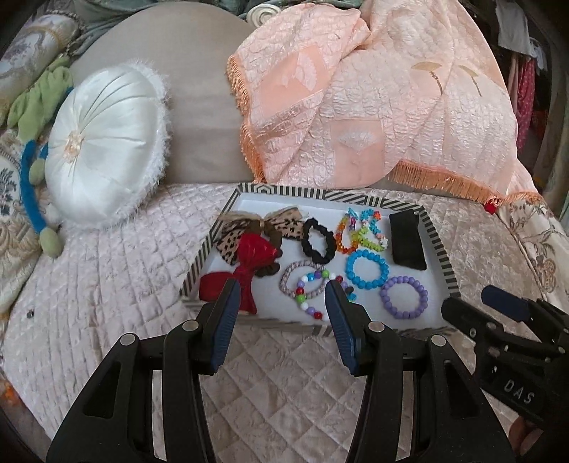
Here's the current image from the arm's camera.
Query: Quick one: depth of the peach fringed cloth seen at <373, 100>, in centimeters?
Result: around 32.7 cm
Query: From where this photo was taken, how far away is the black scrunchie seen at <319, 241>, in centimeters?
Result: around 31.3 cm
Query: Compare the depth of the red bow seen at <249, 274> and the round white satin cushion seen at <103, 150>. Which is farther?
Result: the round white satin cushion
